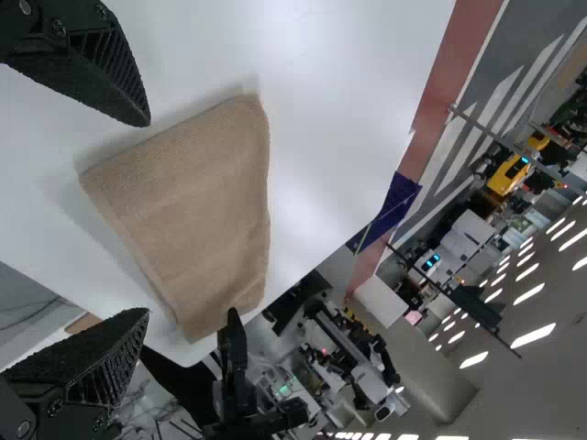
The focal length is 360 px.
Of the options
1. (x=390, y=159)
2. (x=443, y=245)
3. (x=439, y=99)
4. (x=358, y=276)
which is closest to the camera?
(x=390, y=159)

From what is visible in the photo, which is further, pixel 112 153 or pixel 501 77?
pixel 501 77

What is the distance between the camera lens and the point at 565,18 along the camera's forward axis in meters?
3.975

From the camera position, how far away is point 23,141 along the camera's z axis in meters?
0.235

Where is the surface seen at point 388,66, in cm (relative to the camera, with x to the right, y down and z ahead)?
(12.7, -20.1, 47.8)

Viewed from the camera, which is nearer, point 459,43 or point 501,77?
point 459,43

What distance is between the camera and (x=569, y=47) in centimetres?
493.2

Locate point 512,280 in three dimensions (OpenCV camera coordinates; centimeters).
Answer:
(515.1, 149.4, 839.0)

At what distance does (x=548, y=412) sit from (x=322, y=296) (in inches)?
120.36

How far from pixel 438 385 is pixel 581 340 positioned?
7.676ft

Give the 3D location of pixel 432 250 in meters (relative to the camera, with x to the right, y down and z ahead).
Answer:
(3.192, 0.783, 8.225)

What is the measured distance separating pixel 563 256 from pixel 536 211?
237.9cm

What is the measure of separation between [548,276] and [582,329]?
2.512 metres

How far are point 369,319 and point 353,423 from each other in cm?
203.5

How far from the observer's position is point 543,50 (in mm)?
4212

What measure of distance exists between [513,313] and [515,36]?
5.579m

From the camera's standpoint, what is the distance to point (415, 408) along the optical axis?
238.75 inches

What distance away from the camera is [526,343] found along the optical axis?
561.8cm

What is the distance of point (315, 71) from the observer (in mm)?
386

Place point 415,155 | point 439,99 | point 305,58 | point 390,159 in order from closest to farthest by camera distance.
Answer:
point 305,58 → point 390,159 → point 439,99 → point 415,155

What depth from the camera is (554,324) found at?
5.402m

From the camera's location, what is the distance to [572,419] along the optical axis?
368.3cm

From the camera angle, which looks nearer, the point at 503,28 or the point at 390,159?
the point at 390,159
